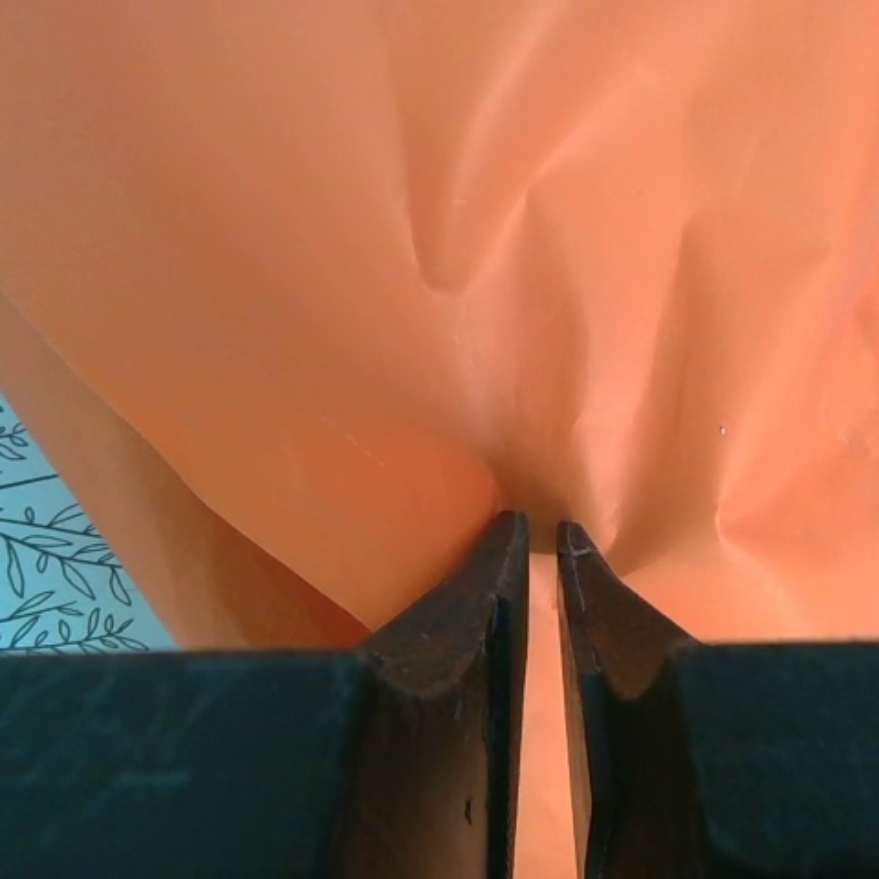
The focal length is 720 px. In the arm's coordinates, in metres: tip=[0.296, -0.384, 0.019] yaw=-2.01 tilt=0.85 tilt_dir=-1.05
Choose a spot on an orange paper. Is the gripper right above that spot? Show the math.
Orange paper: at (334, 279)
Spot straight below the gripper: (534, 528)
Offset right in the image ≈ -0.039 m
Offset up in the image ≈ 0.051 m
Image right, in the arm's axes = (cos(yaw), sin(yaw)) = (cos(-2.01), sin(-2.01)) = (-0.425, -0.905)
Image up, in the arm's axes = (-sin(yaw), cos(yaw)) = (0.905, -0.425)
Move = offset right * image right + offset up * image up = -0.039 * (-0.425, -0.905) + 0.051 * (0.905, -0.425) = (0.063, 0.014) m
Goal = tip + move = (0.296, -0.384) + (0.063, 0.014) = (0.359, -0.370) m
Distance to move = sqrt(0.063^2 + 0.014^2) = 0.065 m
Lined up (within 0.02 m)? 0.065 >= 0.02, so no
